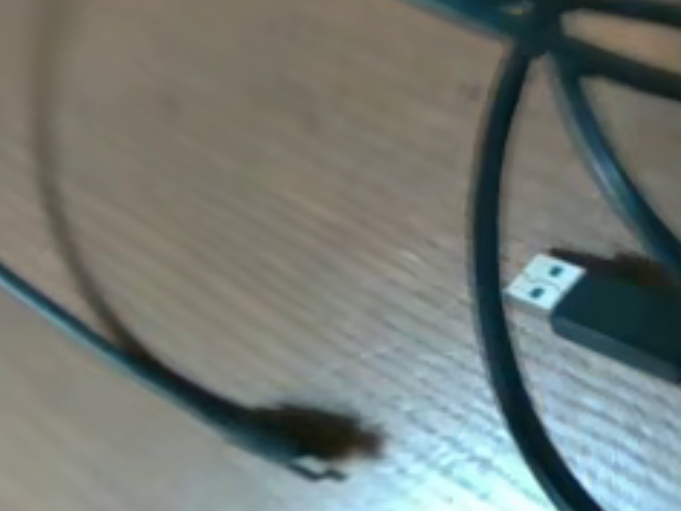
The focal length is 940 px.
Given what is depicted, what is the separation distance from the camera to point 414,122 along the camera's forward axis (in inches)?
7.60

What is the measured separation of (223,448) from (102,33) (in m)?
0.104

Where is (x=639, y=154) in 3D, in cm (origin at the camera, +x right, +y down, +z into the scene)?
(5.5, -1.8, 16.9)

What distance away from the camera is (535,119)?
0.179 metres

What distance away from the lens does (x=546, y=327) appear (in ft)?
0.576

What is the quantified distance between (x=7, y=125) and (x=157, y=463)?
9.6cm

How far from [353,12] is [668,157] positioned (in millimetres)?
74

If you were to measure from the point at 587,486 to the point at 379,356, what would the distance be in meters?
0.050

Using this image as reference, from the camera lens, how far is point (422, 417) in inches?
7.40

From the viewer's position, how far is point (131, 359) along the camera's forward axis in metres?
0.228

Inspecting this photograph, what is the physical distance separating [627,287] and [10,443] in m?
0.165

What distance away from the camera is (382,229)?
0.641 ft

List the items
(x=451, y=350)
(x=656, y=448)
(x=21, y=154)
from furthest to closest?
(x=21, y=154) > (x=451, y=350) > (x=656, y=448)

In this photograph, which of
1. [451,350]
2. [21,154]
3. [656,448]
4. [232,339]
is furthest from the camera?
[21,154]

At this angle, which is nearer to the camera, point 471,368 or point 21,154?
point 471,368

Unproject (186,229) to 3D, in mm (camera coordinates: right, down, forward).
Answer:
(-35, -5, 222)

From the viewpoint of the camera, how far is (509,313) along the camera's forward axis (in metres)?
0.180

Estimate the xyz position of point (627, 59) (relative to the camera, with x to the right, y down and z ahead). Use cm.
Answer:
(5.3, -3.6, 17.1)

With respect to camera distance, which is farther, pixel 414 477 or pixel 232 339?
pixel 232 339

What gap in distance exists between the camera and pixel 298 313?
0.205 meters

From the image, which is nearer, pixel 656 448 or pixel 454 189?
pixel 656 448

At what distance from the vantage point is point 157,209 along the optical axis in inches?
8.90
